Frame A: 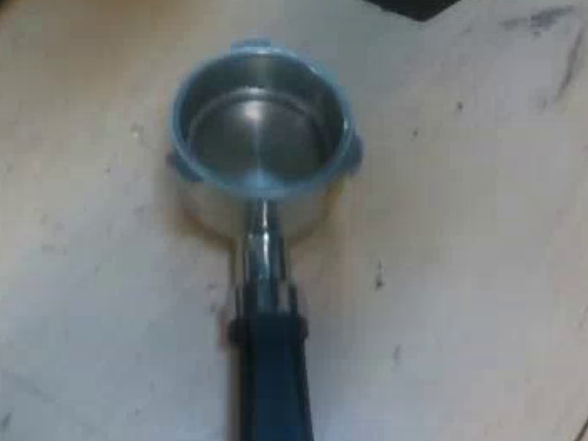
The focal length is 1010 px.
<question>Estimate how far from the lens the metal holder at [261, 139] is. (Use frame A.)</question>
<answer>34.9 centimetres</answer>
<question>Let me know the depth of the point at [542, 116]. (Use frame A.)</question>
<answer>38.0 centimetres</answer>
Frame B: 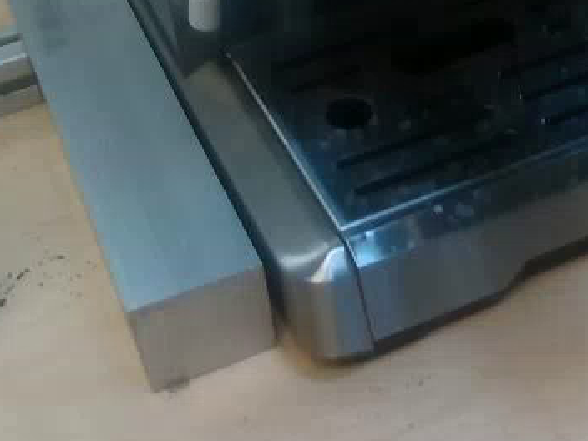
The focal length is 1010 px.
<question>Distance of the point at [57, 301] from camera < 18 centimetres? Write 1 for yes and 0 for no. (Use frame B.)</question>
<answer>0</answer>
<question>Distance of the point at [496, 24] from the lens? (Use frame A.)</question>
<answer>39.7 centimetres</answer>
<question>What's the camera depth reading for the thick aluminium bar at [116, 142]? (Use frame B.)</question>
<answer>40.1 centimetres</answer>
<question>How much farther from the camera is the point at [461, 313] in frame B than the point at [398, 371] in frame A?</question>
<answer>6.5 centimetres</answer>
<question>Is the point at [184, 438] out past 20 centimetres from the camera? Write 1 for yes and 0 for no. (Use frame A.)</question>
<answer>1</answer>
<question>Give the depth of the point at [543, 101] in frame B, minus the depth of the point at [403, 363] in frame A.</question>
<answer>5.9 centimetres</answer>
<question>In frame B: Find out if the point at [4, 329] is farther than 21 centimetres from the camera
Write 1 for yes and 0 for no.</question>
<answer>1</answer>
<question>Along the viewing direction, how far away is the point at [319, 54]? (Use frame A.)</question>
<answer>38.0 centimetres</answer>
